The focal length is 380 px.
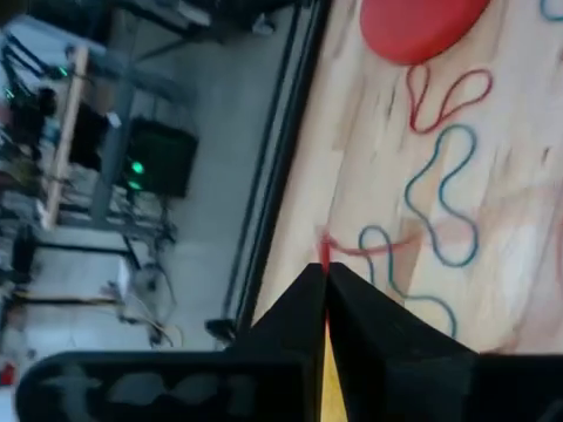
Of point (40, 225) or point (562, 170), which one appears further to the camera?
point (40, 225)

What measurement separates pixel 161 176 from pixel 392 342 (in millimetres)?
2806

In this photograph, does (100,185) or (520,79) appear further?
(100,185)

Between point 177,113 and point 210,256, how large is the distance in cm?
134.4

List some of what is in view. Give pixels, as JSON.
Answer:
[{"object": "red band", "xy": [325, 249]}]

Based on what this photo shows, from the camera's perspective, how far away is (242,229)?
2195 millimetres

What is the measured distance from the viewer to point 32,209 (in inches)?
115.60

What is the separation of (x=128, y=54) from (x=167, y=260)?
221.7 cm

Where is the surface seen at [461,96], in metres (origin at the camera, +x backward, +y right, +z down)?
(-0.337, 0.163, -0.103)

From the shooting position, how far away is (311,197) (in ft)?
1.57

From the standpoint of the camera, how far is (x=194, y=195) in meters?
2.76

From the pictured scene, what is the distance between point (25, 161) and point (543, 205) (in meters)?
3.36

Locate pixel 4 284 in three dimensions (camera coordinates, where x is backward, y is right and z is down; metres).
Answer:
(-2.714, -1.952, 0.517)

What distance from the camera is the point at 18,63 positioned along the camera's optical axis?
2964 millimetres

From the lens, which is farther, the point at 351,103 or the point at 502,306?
the point at 351,103

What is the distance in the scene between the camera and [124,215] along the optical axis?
2.99 metres

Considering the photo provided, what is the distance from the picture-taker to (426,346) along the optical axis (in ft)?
0.20

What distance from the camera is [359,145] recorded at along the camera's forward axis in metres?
0.43
